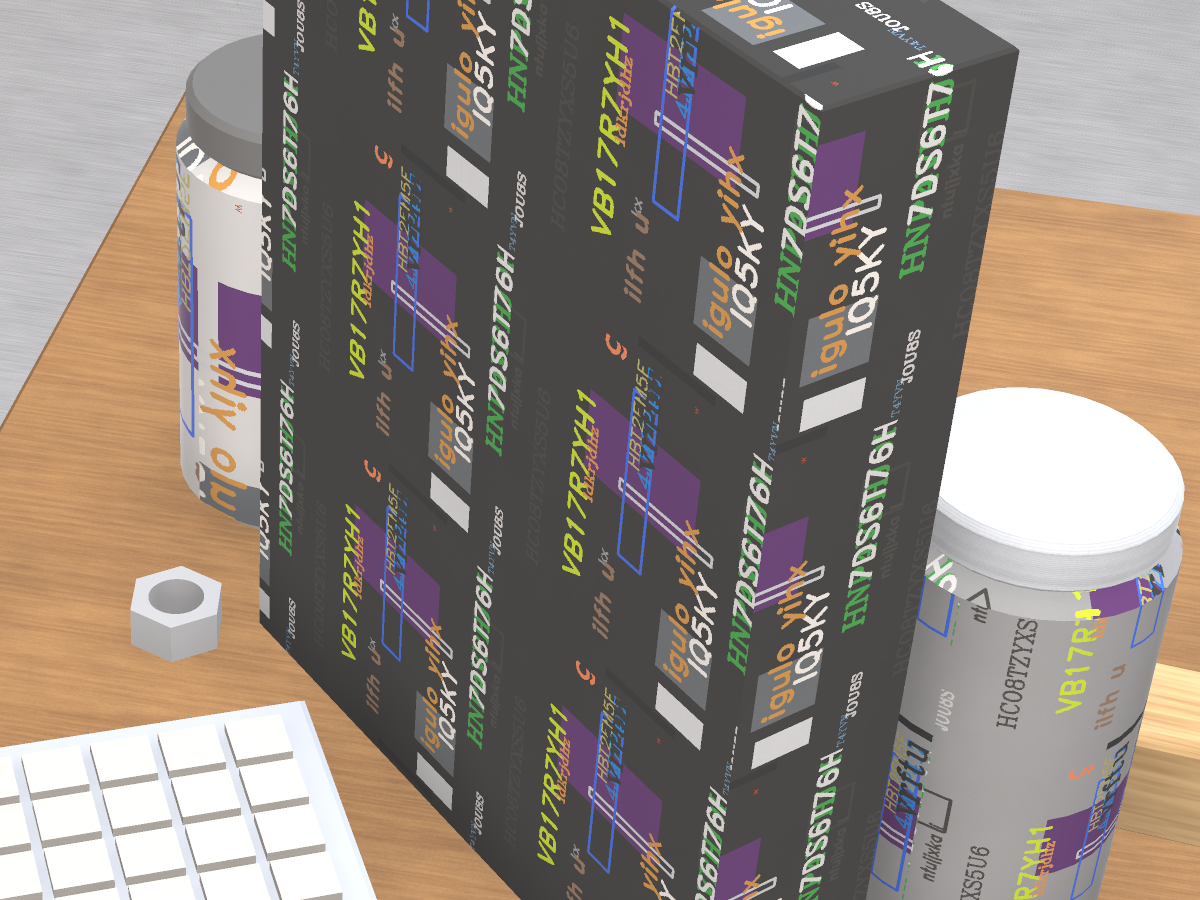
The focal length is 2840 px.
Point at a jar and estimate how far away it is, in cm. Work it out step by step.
Pixel: (1029, 651)
Opposite edges: (914, 636), (1151, 679)
Apparent size = sqrt((1151 - 914)^2 + (679 - 636)^2) = 241 px
Actual size: about 6.4 cm
Distance from the camera = focal length * actual size / apparent size = 2840 * 6.4 / 241 = 75.4 cm
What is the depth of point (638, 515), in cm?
66.7
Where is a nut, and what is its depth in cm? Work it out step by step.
Pixel: (176, 613)
Opposite edges: (130, 614), (221, 614)
Apparent size = 221 - 130 = 91 px
Actual size: about 2.7 cm
Distance from the camera = focal length * actual size / apparent size = 2840 * 2.7 / 91 = 84.3 cm
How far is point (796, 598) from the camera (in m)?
0.647
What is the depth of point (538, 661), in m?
0.728
